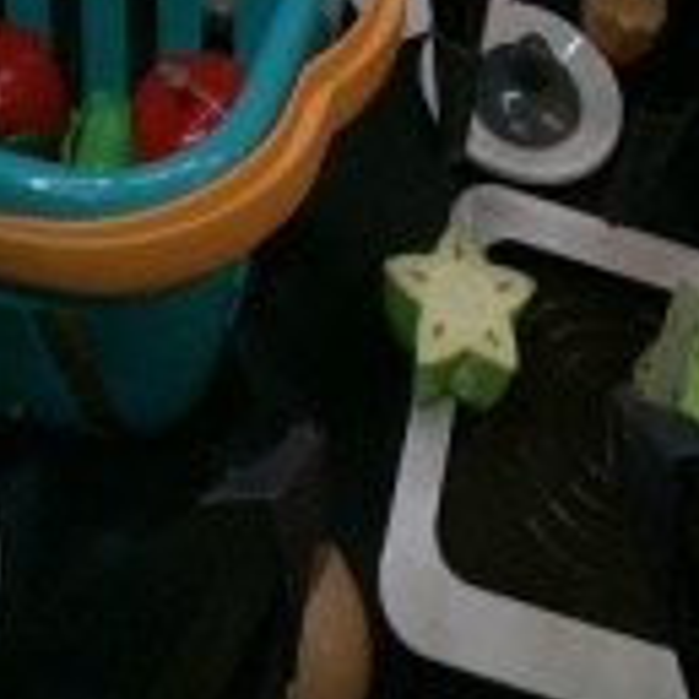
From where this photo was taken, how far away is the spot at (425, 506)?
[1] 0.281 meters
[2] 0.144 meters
[1]
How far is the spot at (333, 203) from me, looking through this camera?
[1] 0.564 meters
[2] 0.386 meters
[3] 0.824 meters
[2]
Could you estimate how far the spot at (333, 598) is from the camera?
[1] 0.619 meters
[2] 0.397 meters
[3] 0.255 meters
[3]
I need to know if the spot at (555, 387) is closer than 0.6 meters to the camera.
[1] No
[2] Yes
[2]
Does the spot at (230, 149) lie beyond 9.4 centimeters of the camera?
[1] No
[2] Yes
[2]
